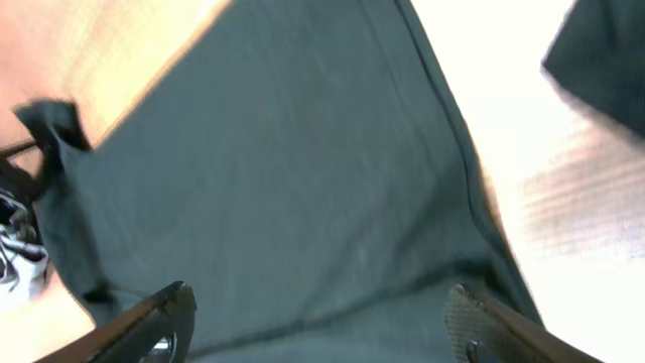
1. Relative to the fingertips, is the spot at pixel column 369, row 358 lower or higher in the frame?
lower
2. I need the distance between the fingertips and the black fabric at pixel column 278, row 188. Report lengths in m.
0.160 metres
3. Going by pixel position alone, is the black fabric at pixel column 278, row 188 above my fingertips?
yes
